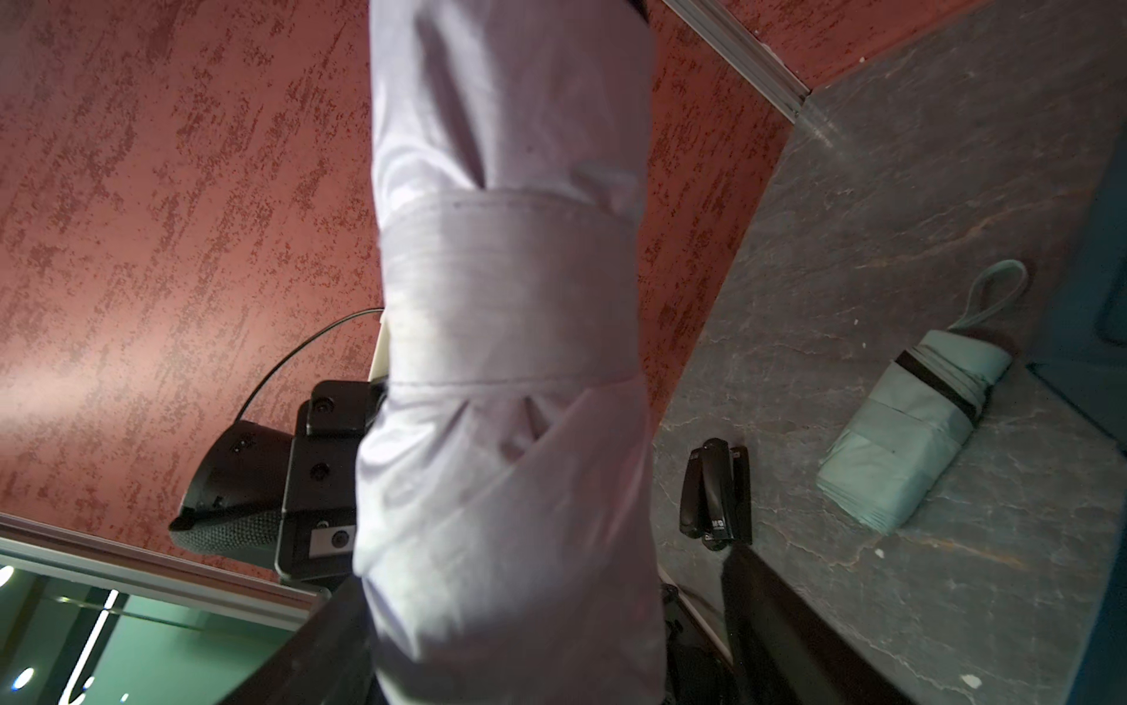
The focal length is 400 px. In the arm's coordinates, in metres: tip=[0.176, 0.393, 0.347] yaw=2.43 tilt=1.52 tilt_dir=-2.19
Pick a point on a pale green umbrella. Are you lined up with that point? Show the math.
Pale green umbrella: at (909, 440)
Going straight down, the gripper lands: below the image
Gap right in the image ≈ 0.027 m
Gap up in the image ≈ 0.167 m
Image right, in the arm's axes = (cos(yaw), sin(yaw)) = (cos(2.43), sin(2.43)) = (-0.757, 0.653)
Image up, in the arm's axes = (-sin(yaw), cos(yaw)) = (-0.653, -0.757)
Move = gap right · image right + gap up · image up = 0.027 · (-0.757, 0.653) + 0.167 · (-0.653, -0.757) = (-0.129, -0.109) m
Target = tip + move = (0.176, 0.393) + (-0.129, -0.109) = (0.047, 0.284) m
Length of the move = √((-0.129)² + (-0.109)²) = 0.169 m
Lined up (within 0.02 m)? 0.169 ≥ 0.02, so no
